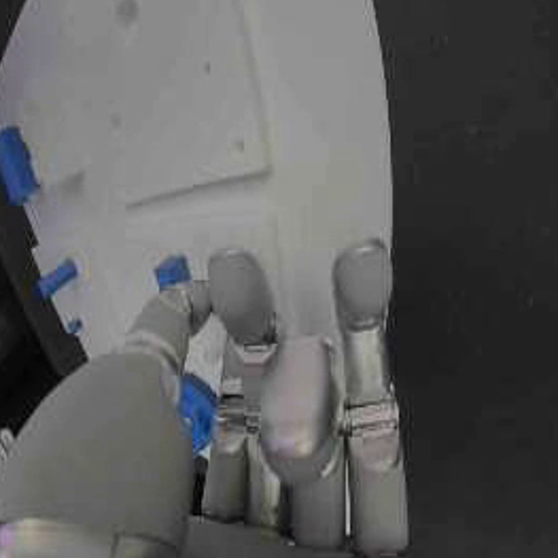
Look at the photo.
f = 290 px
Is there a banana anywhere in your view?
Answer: No, there isn't one.
How far into the scene is the board near (185, 81), counting from the camera? Use centimetres.
Answer: 11.9 cm
Going by depth from the camera, is pixel (92, 181) the nearer one relative to pixel (200, 47)? (yes/no)
Answer: no
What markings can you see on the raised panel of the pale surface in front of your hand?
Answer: The raised panel has a few small, dark, roundish spots scattered across it.
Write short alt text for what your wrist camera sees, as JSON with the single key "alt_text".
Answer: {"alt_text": "A grey robotic hand over a pale board with several blue pieces, against a dark surface"}
Compute the depth of pixel (425, 168) in camera coordinates. Use centimetres.
Answer: 10.8 cm
